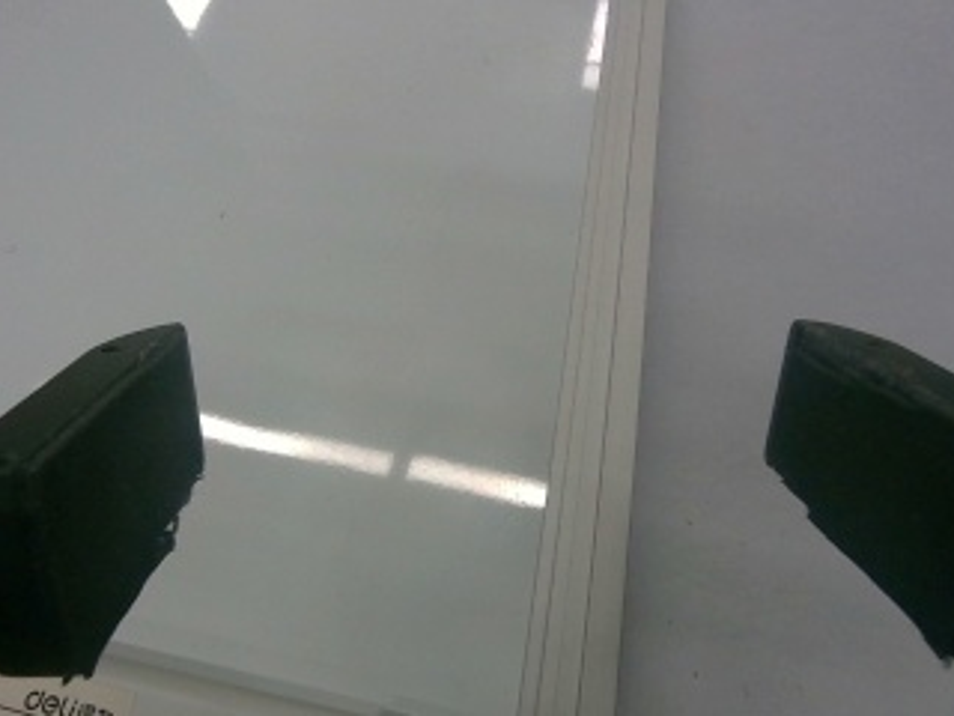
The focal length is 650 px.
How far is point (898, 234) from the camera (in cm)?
16.4
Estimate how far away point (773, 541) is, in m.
0.13
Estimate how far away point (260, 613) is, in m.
0.13
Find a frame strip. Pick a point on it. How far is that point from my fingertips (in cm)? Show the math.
Where the fingertips would meet: at (488, 395), depth ≈ 11.2 cm
Frame strip: at (603, 344), depth ≈ 14.7 cm
Ahead = object depth − fingertip depth = 14.7 − 11.2 = 3.5 cm
Right of the fingertips ≈ 2.9 cm
Down from the fingertips ≈ -0.9 cm
Total distance = √(ahead² + right² + down²) = √(3.5² + 2.9² + (-0.9)²) = 4.6 cm
